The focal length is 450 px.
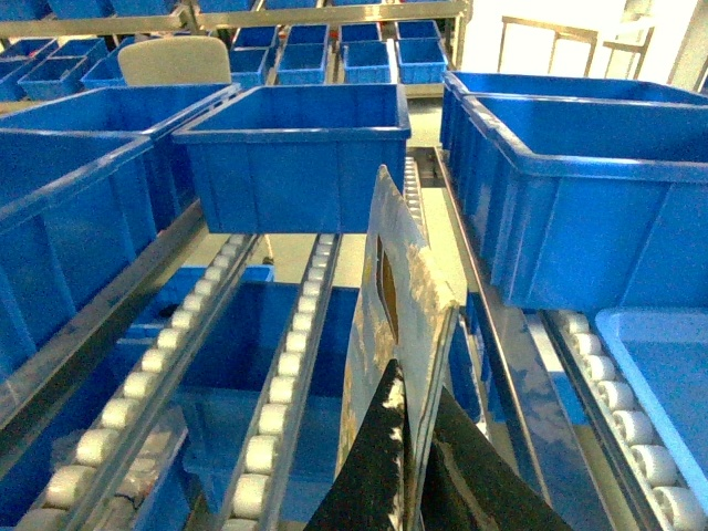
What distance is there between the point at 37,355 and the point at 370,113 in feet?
2.512

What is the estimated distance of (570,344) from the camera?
0.487 m

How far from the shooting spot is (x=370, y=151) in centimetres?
64.5

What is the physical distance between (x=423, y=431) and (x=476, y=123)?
530mm

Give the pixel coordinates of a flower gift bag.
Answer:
(393,333)

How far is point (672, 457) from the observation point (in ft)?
1.101

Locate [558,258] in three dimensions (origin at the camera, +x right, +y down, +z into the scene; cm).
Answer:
(19.8, -1.9, 46.1)

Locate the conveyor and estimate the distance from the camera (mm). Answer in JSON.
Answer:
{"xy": [267, 410], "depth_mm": 408}

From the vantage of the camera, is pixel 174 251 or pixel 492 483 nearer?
pixel 492 483

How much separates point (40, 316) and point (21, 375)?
6.4cm

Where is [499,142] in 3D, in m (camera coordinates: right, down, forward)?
(0.137, -0.140, 0.460)

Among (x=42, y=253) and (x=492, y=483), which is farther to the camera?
(x=42, y=253)

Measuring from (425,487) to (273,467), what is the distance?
1.049 ft

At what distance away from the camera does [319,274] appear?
2.050 feet

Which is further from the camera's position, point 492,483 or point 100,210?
point 100,210

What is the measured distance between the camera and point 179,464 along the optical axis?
0.769 metres

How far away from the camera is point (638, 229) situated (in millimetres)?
440

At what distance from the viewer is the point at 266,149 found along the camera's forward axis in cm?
65.1

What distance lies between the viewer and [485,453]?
69 mm
